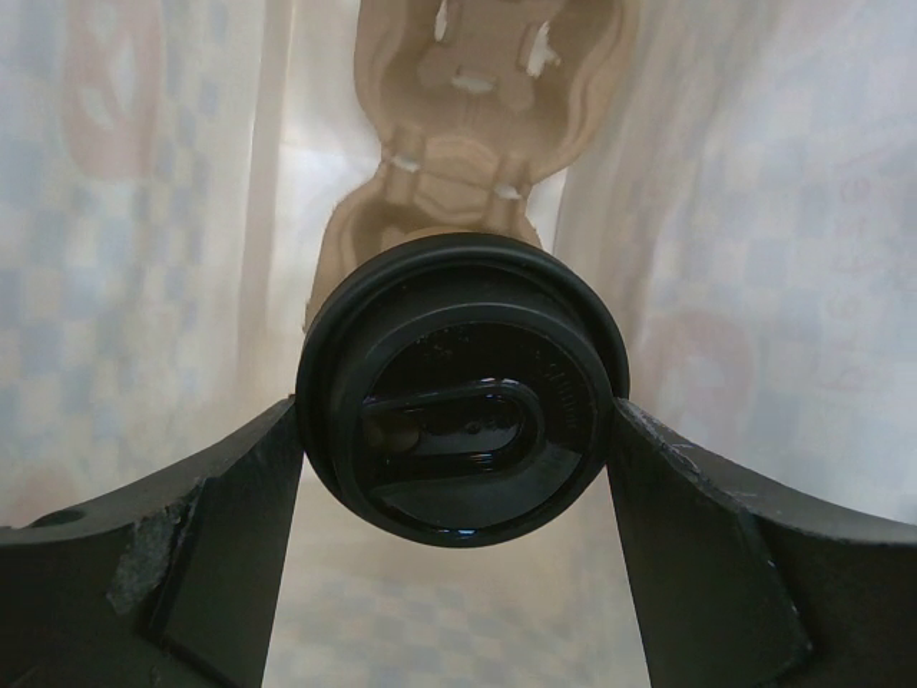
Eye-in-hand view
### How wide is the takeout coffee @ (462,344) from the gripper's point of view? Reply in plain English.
The takeout coffee @ (462,344) has a width of 7.7 cm.

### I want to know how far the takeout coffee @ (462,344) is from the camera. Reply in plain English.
The takeout coffee @ (462,344) has a depth from the camera of 12.3 cm.

